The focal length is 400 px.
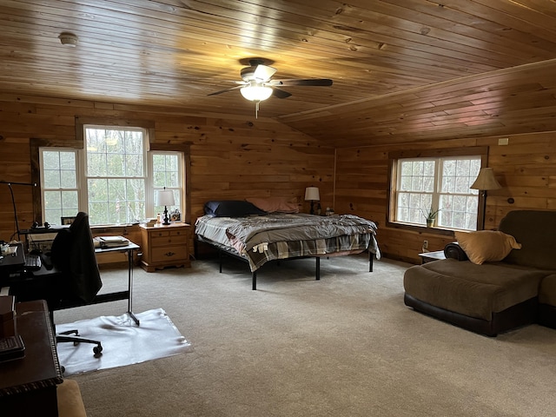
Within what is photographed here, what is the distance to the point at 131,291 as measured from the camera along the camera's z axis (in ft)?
14.9

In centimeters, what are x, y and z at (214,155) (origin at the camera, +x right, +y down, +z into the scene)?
(-102, -85, 642)

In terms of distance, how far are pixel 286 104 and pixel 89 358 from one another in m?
3.89

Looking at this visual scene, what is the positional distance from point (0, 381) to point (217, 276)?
4.22m

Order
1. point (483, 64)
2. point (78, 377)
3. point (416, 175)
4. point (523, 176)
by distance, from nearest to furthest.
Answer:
point (78, 377)
point (483, 64)
point (523, 176)
point (416, 175)

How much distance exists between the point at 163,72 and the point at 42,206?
2.81 metres

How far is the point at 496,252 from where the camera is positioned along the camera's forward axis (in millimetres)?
4180

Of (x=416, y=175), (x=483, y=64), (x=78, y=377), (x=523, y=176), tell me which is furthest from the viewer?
(x=416, y=175)

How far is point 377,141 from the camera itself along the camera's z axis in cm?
648

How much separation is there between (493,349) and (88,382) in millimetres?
2989

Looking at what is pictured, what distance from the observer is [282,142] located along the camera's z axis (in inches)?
276

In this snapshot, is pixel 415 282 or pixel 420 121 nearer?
pixel 415 282

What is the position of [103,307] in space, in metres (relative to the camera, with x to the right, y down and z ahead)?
(-1.75, 0.99, 4.06)

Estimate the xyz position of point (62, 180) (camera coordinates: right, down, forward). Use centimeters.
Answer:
(-293, -38, 547)

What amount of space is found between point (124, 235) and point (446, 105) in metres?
4.57

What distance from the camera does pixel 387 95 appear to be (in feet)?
15.4

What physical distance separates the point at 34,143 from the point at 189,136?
2061 mm

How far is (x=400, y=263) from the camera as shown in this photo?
244 inches

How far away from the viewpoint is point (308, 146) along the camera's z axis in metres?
7.27

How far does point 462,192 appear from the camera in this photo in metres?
5.69

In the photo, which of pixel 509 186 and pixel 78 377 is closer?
pixel 78 377

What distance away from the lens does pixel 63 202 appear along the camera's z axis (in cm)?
550

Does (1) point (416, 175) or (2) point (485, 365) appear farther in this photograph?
(1) point (416, 175)
